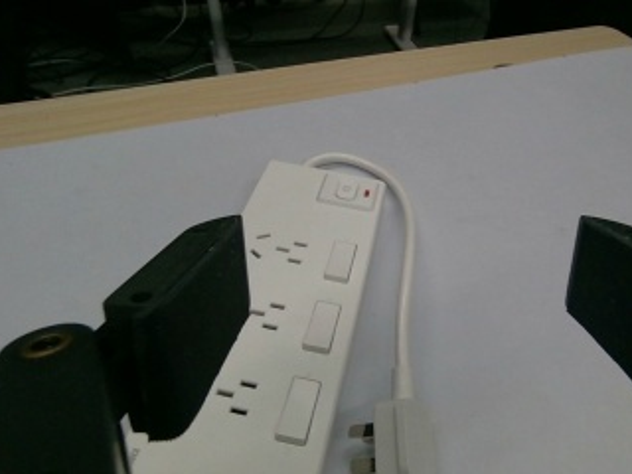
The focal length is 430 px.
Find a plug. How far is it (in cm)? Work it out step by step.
Location: (399, 431)
Opposite edges: (350, 436), (433, 436)
Size in the image = 433 − 350 = 83 px
Actual size ≈ 3.9 cm
Depth = focal length × actual size / size in the image = 430 × 3.9 / 83 = 20.2 cm
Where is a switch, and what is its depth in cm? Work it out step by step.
Location: (301, 399)
Opposite edges: (289, 443), (305, 380)
Size in the image = √((305 − 289)² + (443 − 380)²) = 65 px
Actual size ≈ 2.8 cm
Depth = focal length × actual size / size in the image = 430 × 2.8 / 65 = 18.5 cm
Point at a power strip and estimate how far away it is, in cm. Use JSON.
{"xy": [259, 429], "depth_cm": 19.1}
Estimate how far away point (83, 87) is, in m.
1.51
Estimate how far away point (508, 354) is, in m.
0.25
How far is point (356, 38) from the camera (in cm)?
195.4
